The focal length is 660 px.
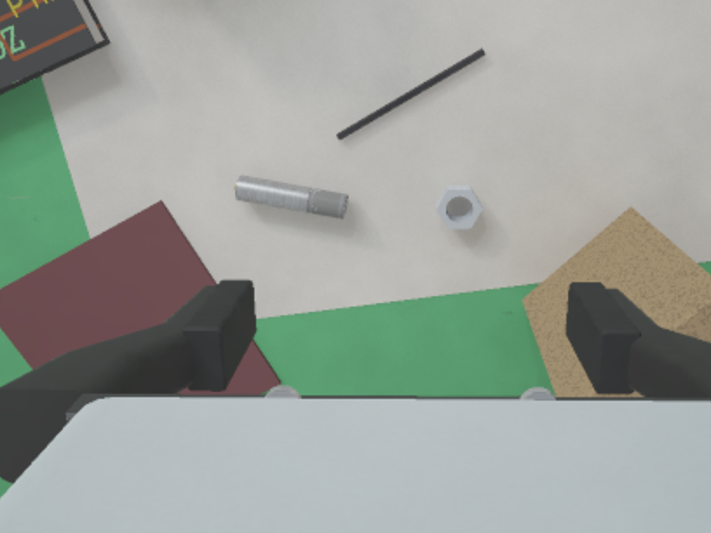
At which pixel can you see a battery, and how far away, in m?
[291, 197], 0.265 m

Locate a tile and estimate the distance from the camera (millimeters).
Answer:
[114, 295], 297 millimeters

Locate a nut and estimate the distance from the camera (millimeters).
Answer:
[467, 216], 266 millimeters

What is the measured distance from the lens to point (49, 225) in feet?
0.957

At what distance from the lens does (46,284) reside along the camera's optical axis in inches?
11.75

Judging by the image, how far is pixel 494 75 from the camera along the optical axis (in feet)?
0.823

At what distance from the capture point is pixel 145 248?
0.288m

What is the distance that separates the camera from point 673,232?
0.867 feet

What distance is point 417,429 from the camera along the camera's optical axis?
78mm

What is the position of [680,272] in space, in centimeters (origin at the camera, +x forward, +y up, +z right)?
(20.0, -0.2, 10.2)

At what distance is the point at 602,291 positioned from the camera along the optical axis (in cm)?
13.3

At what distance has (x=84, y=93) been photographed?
0.270m

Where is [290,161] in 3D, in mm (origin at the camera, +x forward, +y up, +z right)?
(271, 43, -26)
